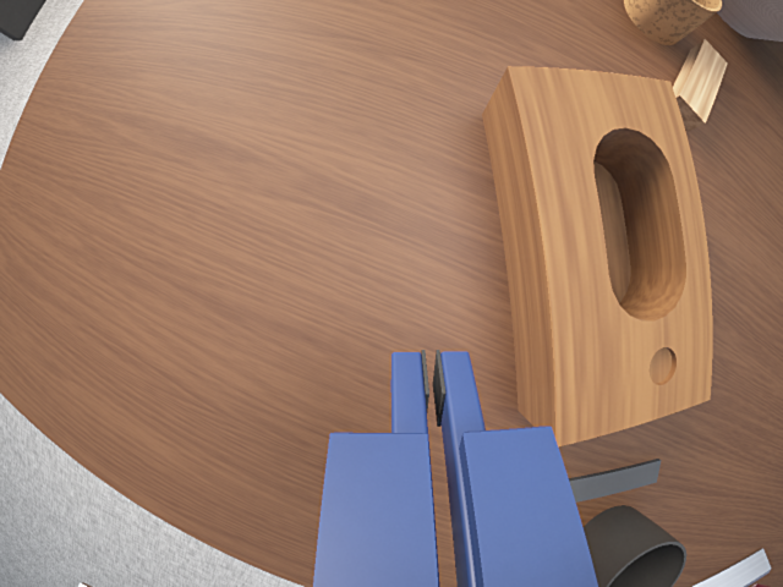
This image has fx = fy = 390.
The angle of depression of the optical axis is 88°.
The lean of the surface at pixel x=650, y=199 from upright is 0°.
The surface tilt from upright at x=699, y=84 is 90°.
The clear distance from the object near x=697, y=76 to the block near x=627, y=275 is 40 millimeters.
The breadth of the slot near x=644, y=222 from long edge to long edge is 44 millimeters.
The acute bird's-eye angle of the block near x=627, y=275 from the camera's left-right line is 83°.
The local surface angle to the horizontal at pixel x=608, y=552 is 87°.
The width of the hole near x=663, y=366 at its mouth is 17 millimeters.
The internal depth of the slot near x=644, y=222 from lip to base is 46 millimeters.
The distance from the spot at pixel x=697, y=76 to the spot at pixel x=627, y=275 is 147 millimeters.
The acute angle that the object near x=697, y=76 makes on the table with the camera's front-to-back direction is 35°.
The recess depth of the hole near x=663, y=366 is 4 millimeters.
